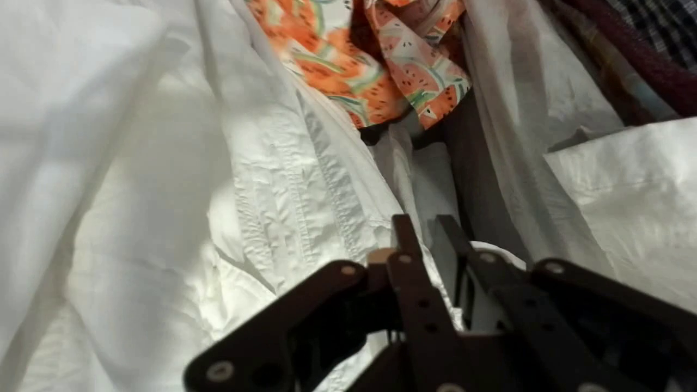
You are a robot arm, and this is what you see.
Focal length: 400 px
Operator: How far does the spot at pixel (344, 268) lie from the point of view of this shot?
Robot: 0.120m.
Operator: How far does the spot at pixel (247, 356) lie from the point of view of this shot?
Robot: 0.087m.
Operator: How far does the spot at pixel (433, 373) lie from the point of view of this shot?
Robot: 0.074m.
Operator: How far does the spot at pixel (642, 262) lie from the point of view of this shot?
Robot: 0.223m.
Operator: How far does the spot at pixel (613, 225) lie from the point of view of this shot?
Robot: 0.229m.
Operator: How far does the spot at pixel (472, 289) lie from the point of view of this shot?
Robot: 0.125m.
